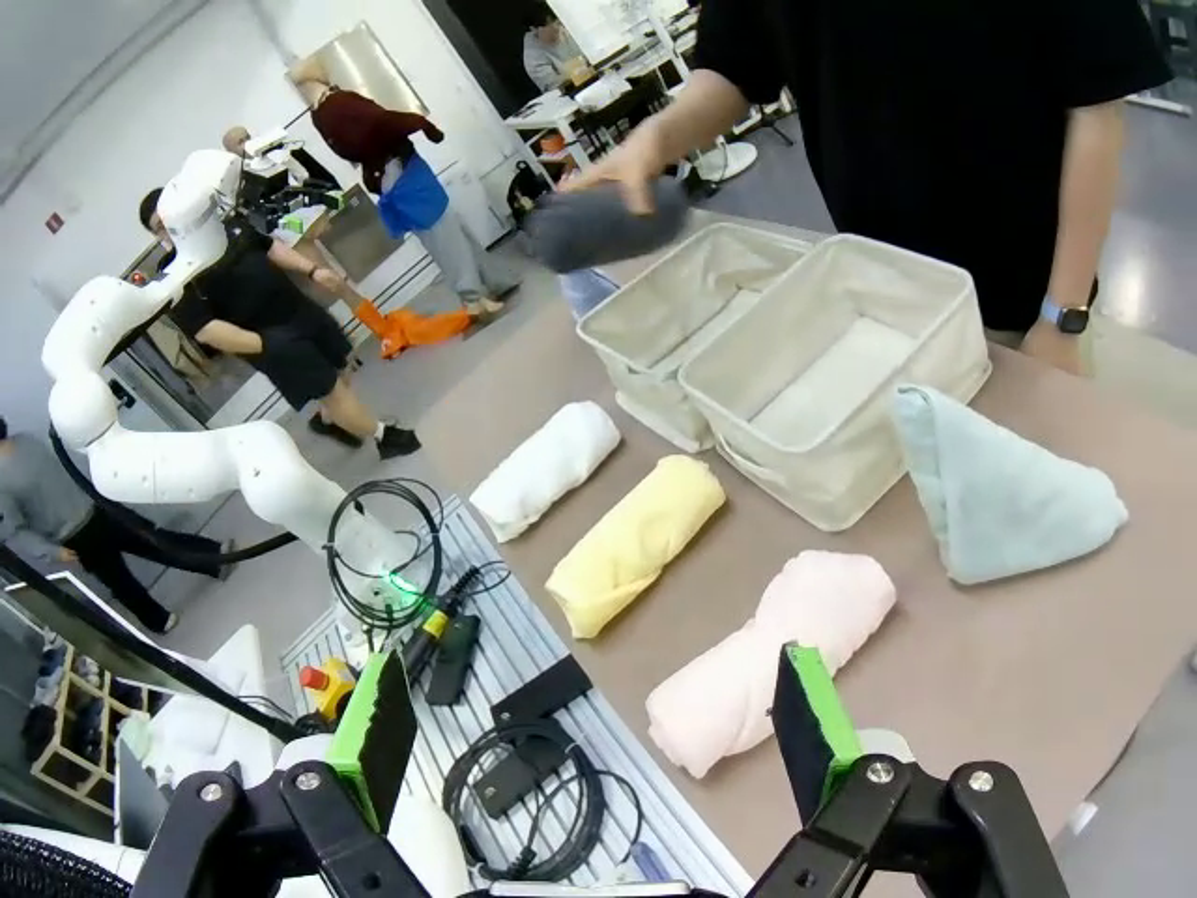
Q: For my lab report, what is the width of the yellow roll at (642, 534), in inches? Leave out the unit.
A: 3.4
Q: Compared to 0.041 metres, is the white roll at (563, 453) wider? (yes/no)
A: Yes.
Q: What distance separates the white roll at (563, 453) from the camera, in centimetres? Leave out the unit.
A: 87.4
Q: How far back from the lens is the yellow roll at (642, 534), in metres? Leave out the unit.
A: 0.709
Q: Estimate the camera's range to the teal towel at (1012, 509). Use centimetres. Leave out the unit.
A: 48.1
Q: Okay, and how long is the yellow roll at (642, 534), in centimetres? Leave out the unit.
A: 21.5
